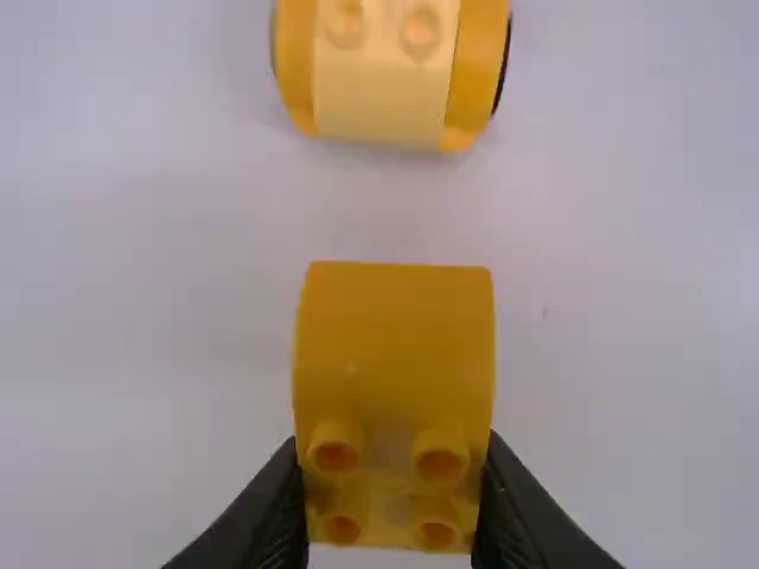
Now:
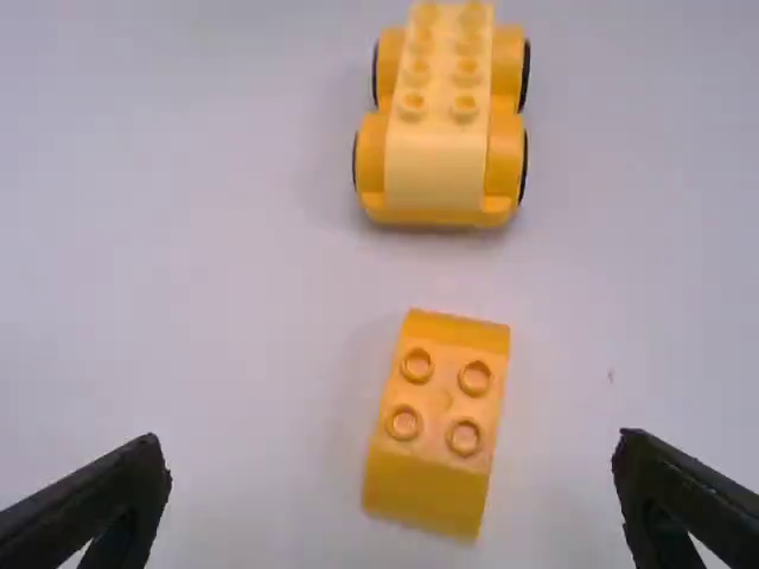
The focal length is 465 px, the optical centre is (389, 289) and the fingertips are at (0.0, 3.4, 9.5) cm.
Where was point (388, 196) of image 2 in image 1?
[320, 121]
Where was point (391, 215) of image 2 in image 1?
[325, 134]
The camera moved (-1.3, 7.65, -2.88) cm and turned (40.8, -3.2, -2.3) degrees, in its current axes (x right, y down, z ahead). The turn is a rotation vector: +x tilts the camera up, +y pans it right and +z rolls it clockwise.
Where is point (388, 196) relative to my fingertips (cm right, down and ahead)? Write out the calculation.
Match in image 1: (320, 121)
Lens distortion: small
Without the rotation = (320, 121) rotated by (-40.8, 3.2, 2.3) degrees = (347, 465)
Shift in y = 465 - 196 = 269 px
Pixels from centre = 465 - 289 = 176 px
Depth = (focal length · move down - pixels from centre · move ahead) / shift = (465 · 7.65 - 176 · (-2.88)) / 269 = (3557.25 - (-506.88)) / 269 = 4064.13 / 269 = 15.1 cm
Right of the camera = (x - centre x) · depth / focal length = (388 - 389) · 15.1 / 465 = 0.0 cm
Down from the camera = (y - centre y) · depth / focal length = (196 - 289) · 15.1 / 465 = -3.0 cm
Offset = (right, down, depth) - fingertips = (0.0, -3.0, 15.1) - (0.0, 3.4, 9.5) = (0.0, -6.4, 5.6) cm
Is that point where the fingertips would close? no
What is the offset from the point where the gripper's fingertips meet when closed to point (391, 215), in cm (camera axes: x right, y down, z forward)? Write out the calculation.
Match in image 1: (325, 134)
Lens distortion: small
Without the rotation = (325, 134) rotated by (-40.8, 3.2, 2.3) degrees = (351, 478)
Shift in y = 478 - 215 = 263 px
Pixels from centre = 478 - 289 = 189 px
Depth = (focal length · move down - pixels from centre · move ahead) / shift = (465 · 7.65 - 189 · (-2.88)) / 263 = (3557.25 - (-544.32)) / 263 = 4101.57 / 263 = 15.6 cm
Right of the camera = (x - centre x) · depth / focal length = (391 - 389) · 15.6 / 465 = 0.1 cm
Down from the camera = (y - centre y) · depth / focal length = (215 - 289) · 15.6 / 465 = -2.5 cm
Offset = (right, down, depth) - fingertips = (0.1, -2.5, 15.6) - (0.0, 3.4, 9.5) = (0.1, -5.9, 6.1) cm
Is that point where the fingertips would close? no
